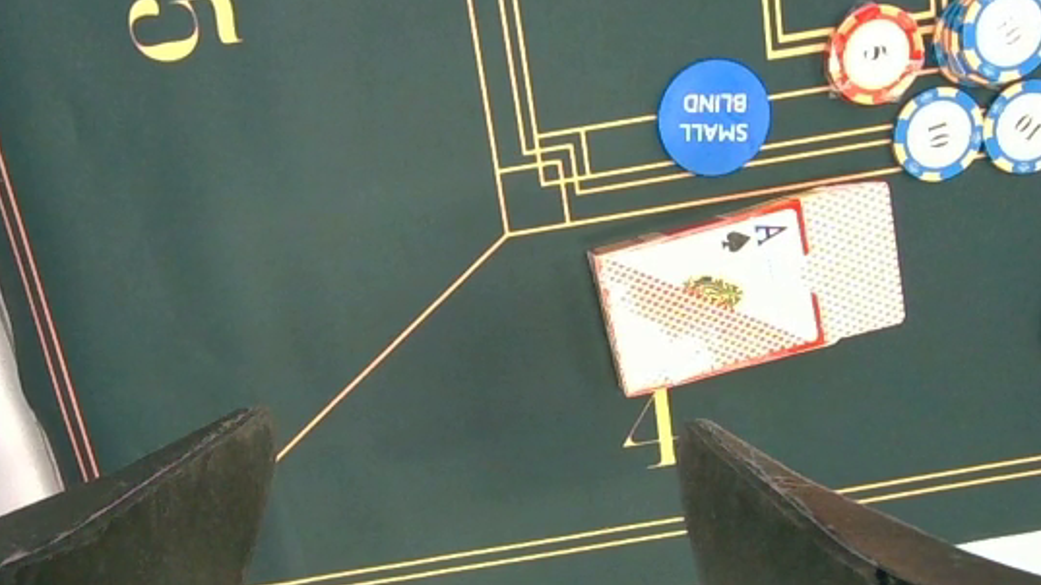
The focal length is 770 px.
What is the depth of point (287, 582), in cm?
37.6
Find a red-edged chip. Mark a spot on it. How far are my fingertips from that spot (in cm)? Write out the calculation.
Where the fingertips would meet: at (472, 433), depth ~ 14.9 cm
Red-edged chip: at (875, 57), depth ~ 31.9 cm
Ahead = object depth - fingertip depth = 31.9 - 14.9 = 17.0 cm
Right of the fingertips ~ 16.4 cm
Down from the fingertips ~ -13.9 cm
Distance = sqrt(ahead**2 + right**2 + down**2) = sqrt(17.0**2 + 16.4**2 + (-13.9)**2) = 27.4 cm
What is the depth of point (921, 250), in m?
0.34
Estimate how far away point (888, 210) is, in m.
0.32
